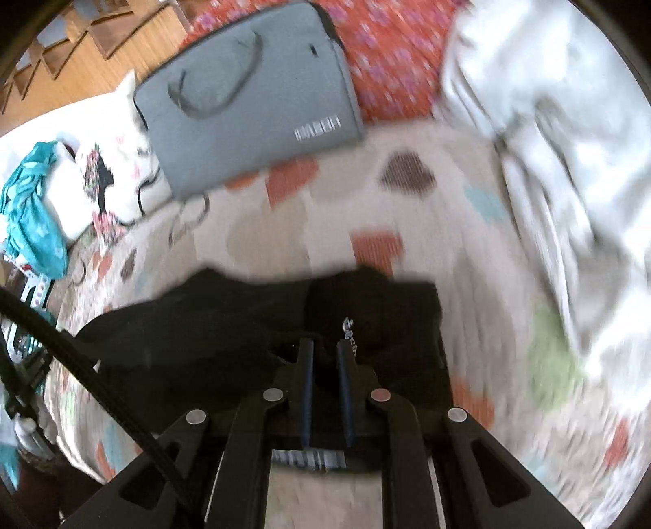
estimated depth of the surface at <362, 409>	0.07 m
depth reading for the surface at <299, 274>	0.26 m
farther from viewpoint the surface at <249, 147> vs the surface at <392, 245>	the surface at <249, 147>
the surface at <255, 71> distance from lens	0.27 m
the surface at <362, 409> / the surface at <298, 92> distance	0.39 m
